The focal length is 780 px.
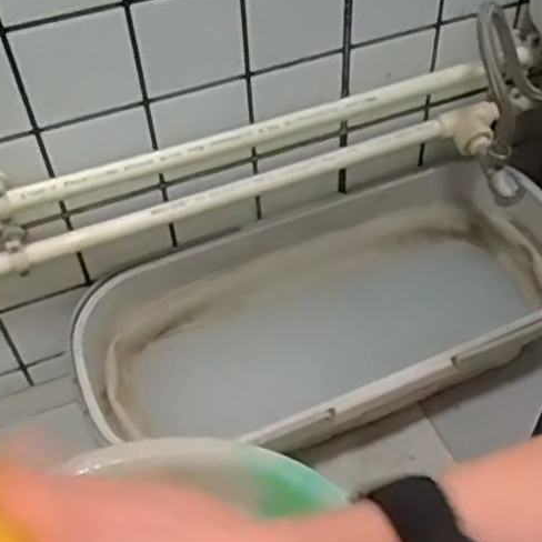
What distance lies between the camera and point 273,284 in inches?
35.99

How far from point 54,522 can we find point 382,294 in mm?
703

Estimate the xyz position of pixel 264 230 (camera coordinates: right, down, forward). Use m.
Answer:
(-0.006, -0.044, 0.869)

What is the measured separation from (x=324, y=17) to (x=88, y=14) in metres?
0.211

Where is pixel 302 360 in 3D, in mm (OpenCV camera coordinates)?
(38, 107, 937)

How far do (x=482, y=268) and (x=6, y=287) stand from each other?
0.541 metres

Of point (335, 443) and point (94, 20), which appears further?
point (335, 443)

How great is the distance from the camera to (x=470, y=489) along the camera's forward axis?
287 mm

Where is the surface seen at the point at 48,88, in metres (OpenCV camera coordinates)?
(-0.182, -0.149, 0.668)

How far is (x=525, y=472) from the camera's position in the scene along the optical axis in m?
0.283

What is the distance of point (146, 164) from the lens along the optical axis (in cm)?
70.8

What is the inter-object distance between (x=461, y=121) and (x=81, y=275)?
0.426 metres

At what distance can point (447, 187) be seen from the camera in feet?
3.018

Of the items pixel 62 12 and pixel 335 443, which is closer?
pixel 62 12

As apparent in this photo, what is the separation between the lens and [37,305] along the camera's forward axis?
2.752 ft

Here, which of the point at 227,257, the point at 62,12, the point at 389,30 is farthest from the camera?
the point at 227,257

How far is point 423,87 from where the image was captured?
31.05 inches

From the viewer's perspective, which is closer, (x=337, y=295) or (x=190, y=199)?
(x=190, y=199)

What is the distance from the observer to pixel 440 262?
945mm

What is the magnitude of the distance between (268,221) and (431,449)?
31.3cm

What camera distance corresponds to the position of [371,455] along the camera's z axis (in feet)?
2.768

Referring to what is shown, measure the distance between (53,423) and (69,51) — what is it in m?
0.468

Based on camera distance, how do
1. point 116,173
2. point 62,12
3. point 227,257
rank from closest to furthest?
point 62,12 < point 116,173 < point 227,257
